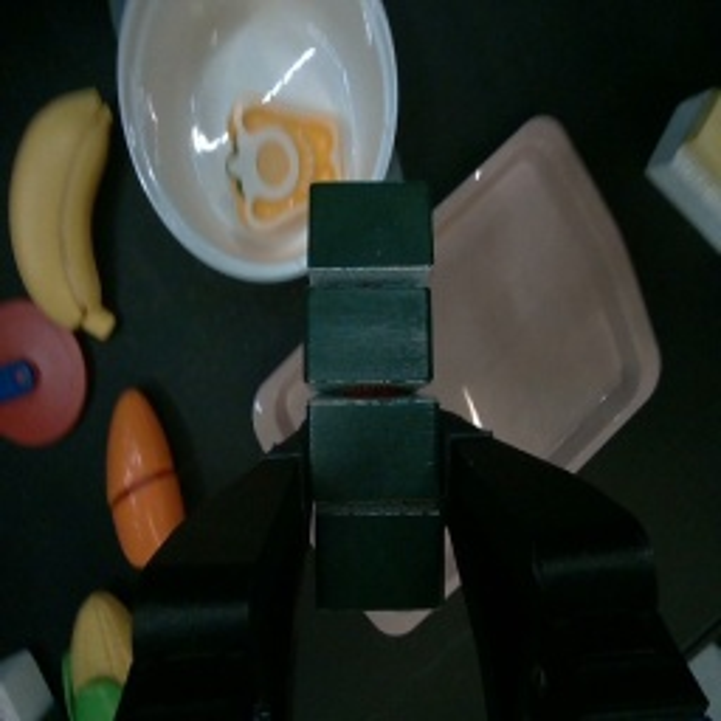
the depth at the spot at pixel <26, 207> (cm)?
Roughly 25.8 cm.

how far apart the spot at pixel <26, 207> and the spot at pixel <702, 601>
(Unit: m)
Roughly 0.517 m.

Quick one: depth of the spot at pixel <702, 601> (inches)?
Roughly 13.3 in.

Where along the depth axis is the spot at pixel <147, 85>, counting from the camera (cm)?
Roughly 25.2 cm.

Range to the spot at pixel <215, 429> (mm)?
Roughly 294 mm.

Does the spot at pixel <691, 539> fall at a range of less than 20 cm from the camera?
Nope.

